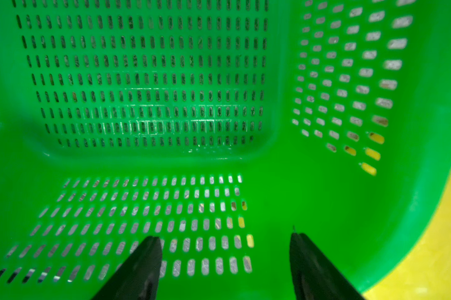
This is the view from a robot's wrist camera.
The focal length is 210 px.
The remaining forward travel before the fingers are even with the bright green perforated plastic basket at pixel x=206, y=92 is 0.128 meters.
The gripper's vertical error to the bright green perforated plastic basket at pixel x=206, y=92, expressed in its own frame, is 0.021 meters up.
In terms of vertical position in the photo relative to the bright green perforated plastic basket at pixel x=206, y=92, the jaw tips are further down.
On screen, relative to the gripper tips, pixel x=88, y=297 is lower.
